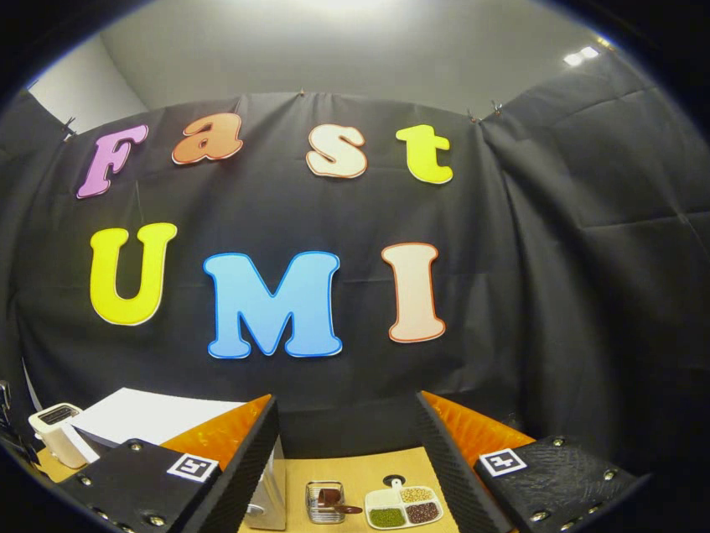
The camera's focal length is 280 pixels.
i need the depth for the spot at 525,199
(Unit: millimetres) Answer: The depth is 683 millimetres.
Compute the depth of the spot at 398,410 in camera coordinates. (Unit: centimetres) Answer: Around 62.4 centimetres.
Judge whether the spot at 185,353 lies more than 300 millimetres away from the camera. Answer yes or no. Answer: yes
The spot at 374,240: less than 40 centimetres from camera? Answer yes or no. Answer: no
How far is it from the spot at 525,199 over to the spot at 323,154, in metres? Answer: Best guess: 0.626 metres.
